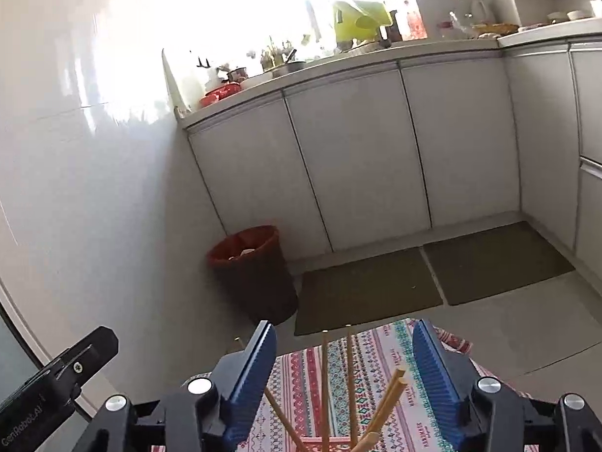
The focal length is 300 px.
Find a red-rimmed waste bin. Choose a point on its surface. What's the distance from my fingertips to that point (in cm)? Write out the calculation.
Where the fingertips would meet: pixel (348, 336), depth ~ 12.9 cm
Red-rimmed waste bin: pixel (256, 279), depth ~ 92.9 cm
Forward = object depth - fingertip depth = 92.9 - 12.9 = 80.0 cm
Right of the fingertips ~ -28.3 cm
Down from the fingertips ~ 4.7 cm
Straight-line distance = sqrt(forward**2 + right**2 + down**2) = sqrt(80.0**2 + (-28.3)**2 + 4.7**2) = 85.0 cm
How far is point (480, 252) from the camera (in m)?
1.06
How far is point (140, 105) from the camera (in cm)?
69.0
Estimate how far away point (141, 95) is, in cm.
68.8
